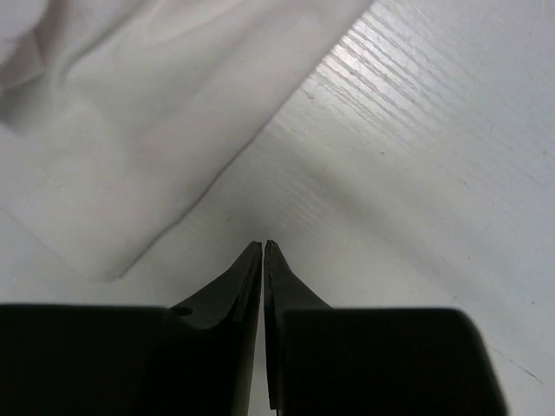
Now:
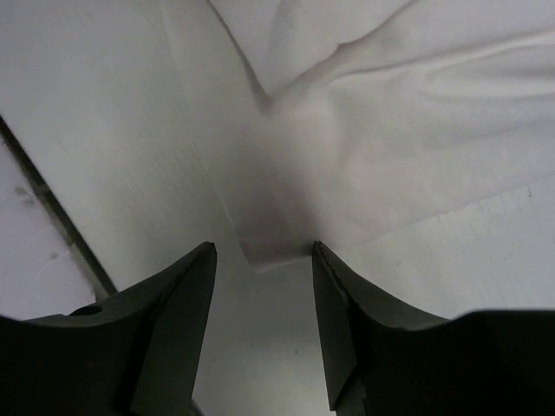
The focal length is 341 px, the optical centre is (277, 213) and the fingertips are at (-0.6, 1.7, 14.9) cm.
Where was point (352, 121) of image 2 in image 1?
[106, 105]
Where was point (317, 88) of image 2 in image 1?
[58, 89]
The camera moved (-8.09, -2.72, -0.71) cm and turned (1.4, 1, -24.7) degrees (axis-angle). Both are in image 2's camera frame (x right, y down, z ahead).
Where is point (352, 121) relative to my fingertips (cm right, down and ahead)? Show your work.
Match in image 1: (106, 105)
Lens distortion: small
With the camera's turn undone = (106, 105) rotated by (-1.4, -1, 24.7) degrees = (160, 51)
Shift in x = 160 - 352 = -192 px
Pixels from centre = 160 - 277 = -117 px
Depth = (focal length * move right - pixels from centre * move ahead) / shift = (341 * (-8.09) - (-117) * (-0.71)) / (-192) = (-2758.69 - 83.07) / (-192) = -2841.76 / (-192) = 14.8 cm
Right of the camera = (x - centre x) * depth / focal length = (352 - 277) * 14.8 / 341 = 3.3 cm
Down from the camera = (y - centre y) * depth / focal length = (121 - 213) * 14.8 / 341 = -4.0 cm
From the fingertips = (right, down, depth) - fingertips = (3.3, -4.0, 14.8) - (-0.6, 1.7, 14.9) = (3.9, -5.7, -0.1) cm
Would closing now pinch that exact spot? no
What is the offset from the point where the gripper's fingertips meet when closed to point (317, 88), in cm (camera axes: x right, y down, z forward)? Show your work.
Match in image 1: (58, 89)
Lens distortion: small
With the camera's turn undone = (58, 89) rotated by (-1.4, -1, 24.7) degrees = (123, 16)
Shift in x = 123 - 317 = -194 px
Pixels from centre = 123 - 277 = -154 px
Depth = (focal length * move right - pixels from centre * move ahead) / shift = (341 * (-8.09) - (-154) * (-0.71)) / (-194) = (-2758.69 - 109.34) / (-194) = -2868.03 / (-194) = 14.8 cm
Right of the camera = (x - centre x) * depth / focal length = (317 - 277) * 14.8 / 341 = 1.7 cm
Down from the camera = (y - centre y) * depth / focal length = (88 - 213) * 14.8 / 341 = -5.4 cm
From the fingertips = (right, down, depth) - fingertips = (1.7, -5.4, 14.8) - (-0.6, 1.7, 14.9) = (2.3, -7.1, -0.1) cm
Would closing now pinch that exact spot? no
